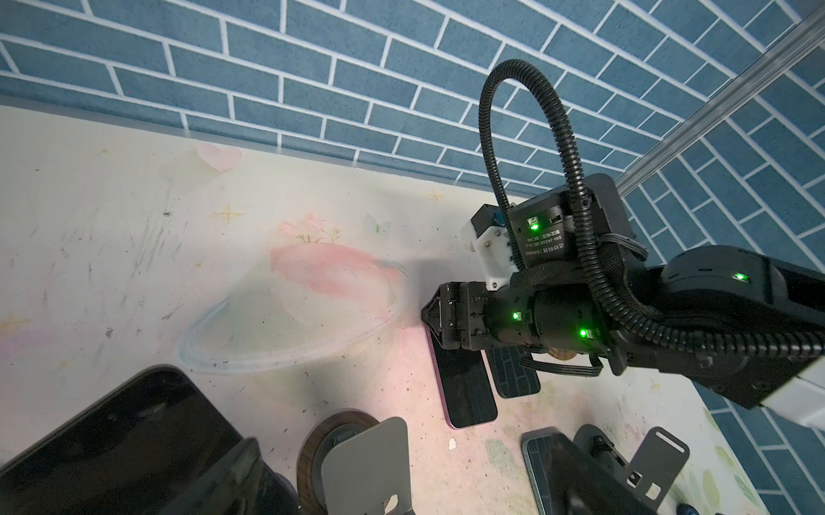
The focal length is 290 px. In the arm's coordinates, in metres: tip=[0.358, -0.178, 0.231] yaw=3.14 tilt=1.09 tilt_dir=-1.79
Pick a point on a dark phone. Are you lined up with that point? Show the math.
Dark phone: at (468, 401)
Going straight down, the gripper lands at: (326, 468)
Offset right in the picture ≈ 0.177 m
Offset up in the picture ≈ 0.069 m
Picture right, in the arm's axes = (cos(yaw), sin(yaw)) = (cos(3.14), sin(3.14)) = (-1.000, 0.002)
Picture up, in the arm's axes = (-sin(yaw), cos(yaw)) = (-0.002, -1.000)
Move = offset right * picture right + offset up * picture up = 0.177 * (-1.000, 0.002) + 0.069 * (-0.002, -1.000) = (-0.177, -0.069) m
New position = tip + move = (0.358, -0.178) + (-0.177, -0.069) = (0.181, -0.247) m
Length of the move = sqrt((-0.177)^2 + (-0.069)^2) = 0.190 m
Lined up (within 0.02 m)? 0.190 >= 0.02, so no
